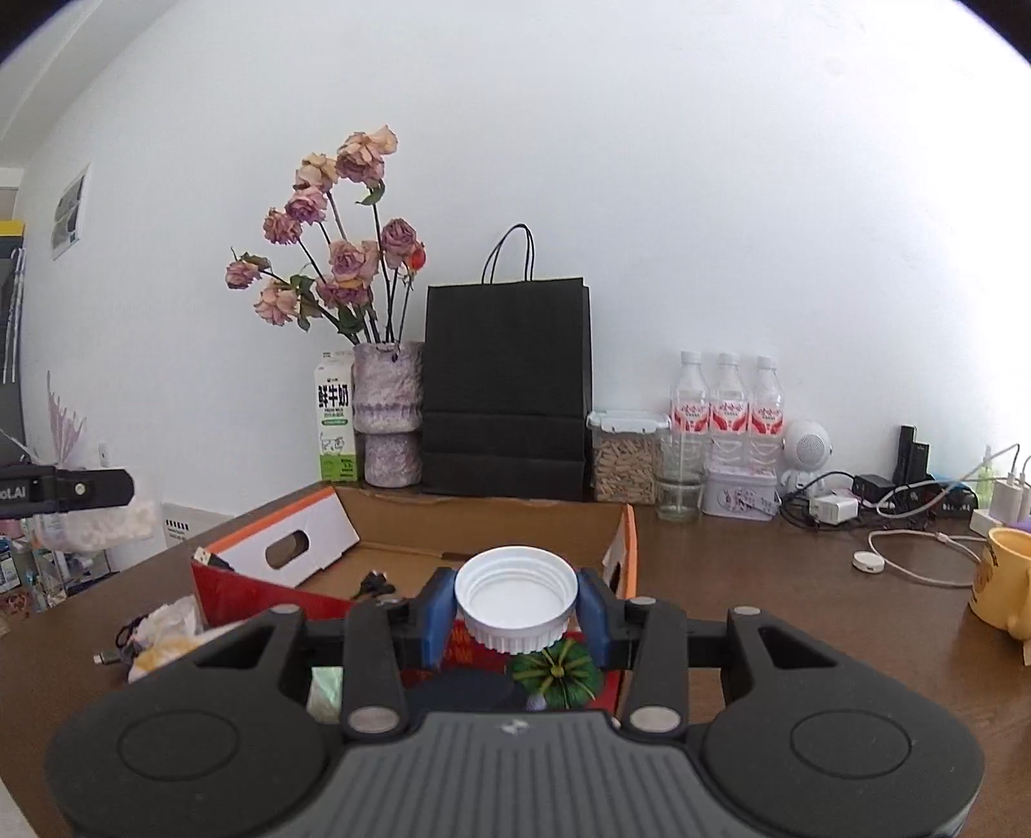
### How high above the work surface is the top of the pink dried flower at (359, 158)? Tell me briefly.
Its top is 51.3 centimeters up.

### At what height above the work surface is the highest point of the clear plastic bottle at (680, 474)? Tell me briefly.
Its top is 19.6 centimeters up.

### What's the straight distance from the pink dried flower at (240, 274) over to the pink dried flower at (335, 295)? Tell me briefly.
That's roughly 22.6 centimeters.

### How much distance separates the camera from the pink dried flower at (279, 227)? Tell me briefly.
Estimated at 63.7 centimeters.

